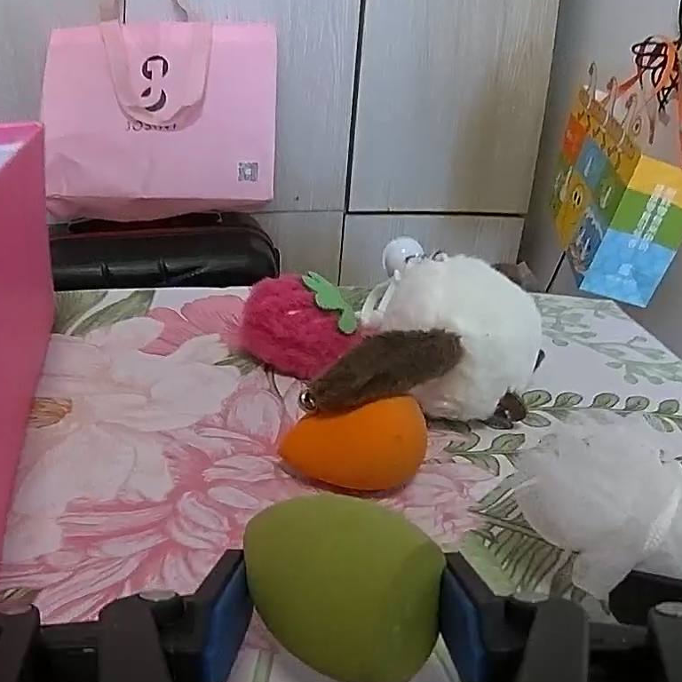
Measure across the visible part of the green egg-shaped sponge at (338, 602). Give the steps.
Physical size: about 3.8 cm
Edges: (329, 676), (351, 498)
Size in pixels = sqrt((351 - 329)^2 + (676 - 498)^2) = 179 px
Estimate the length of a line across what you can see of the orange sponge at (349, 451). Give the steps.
Physical size: about 5.1 cm
Edges: (288, 464), (427, 436)
Size in pixels = sqrt((427 - 288)^2 + (464 - 436)^2) = 142 px
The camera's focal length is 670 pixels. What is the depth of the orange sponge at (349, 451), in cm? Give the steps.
Depth = focal length * physical size / size in pixels = 670 * 5.1 / 142 = 24.1 cm
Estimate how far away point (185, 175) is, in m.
0.777
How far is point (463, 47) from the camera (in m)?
0.917
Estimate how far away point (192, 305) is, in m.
0.367
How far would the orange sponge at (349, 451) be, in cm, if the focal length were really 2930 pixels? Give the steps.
Depth = focal length * physical size / size in pixels = 2930 * 5.1 / 142 = 105.2 cm
